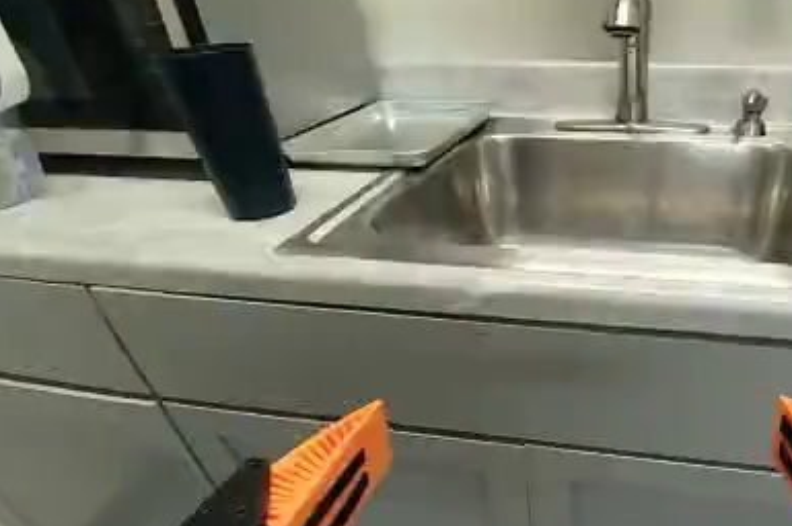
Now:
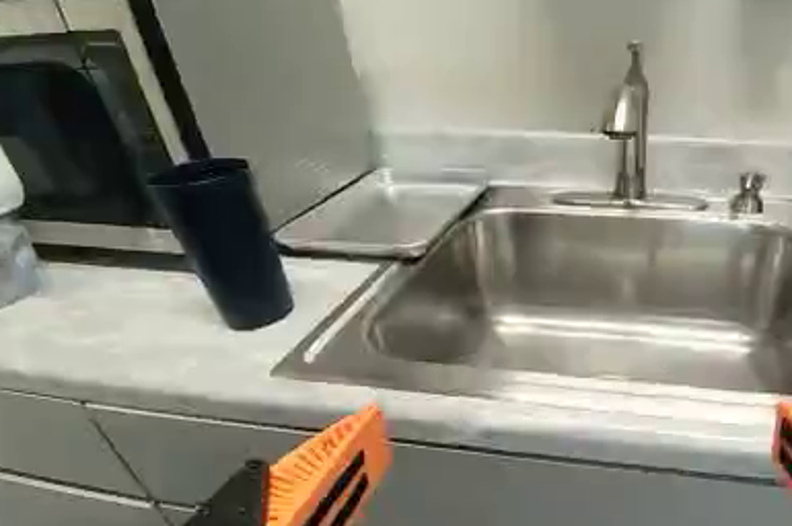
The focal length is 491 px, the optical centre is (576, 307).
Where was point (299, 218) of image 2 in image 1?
[301, 135]
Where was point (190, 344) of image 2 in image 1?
[194, 229]
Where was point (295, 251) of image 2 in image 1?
[297, 163]
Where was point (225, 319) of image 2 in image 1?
[228, 209]
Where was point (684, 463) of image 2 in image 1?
[687, 322]
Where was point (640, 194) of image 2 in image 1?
[642, 118]
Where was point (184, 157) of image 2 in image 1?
[187, 44]
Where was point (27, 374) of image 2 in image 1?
[32, 259]
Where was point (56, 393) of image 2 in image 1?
[60, 278]
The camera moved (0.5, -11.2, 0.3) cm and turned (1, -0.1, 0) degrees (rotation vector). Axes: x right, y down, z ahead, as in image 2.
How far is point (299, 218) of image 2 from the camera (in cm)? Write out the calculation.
In image 1: (301, 135)
Lens distortion: small
With the camera's turn undone = (301, 135) rotated by (-1, 0.1, 0) degrees = (304, 145)
Disparity in y = 145 - 218 = -73 px
Pixels from centre = 145 - 307 = -162 px
Depth = (focal length * move down - pixels from centre * move ahead) / disparity = (491 * (-11.2) - (-162) * 0.3) / (-73) = (-5499.2 - (-48.6)) / (-73) = -5450.6 / (-73) = 74.7 cm
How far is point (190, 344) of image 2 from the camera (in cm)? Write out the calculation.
In image 1: (194, 229)
Lens distortion: small
With the camera's turn undone = (194, 229) rotated by (-1, 0.1, 0) degrees = (196, 238)
Disparity in y = 238 - 344 = -106 px
Pixels from centre = 238 - 307 = -69 px
Depth = (focal length * move down - pixels from centre * move ahead) / disparity = (491 * (-11.2) - (-69) * 0.3) / (-106) = (-5499.2 - (-20.7)) / (-106) = -5478.5 / (-106) = 51.7 cm
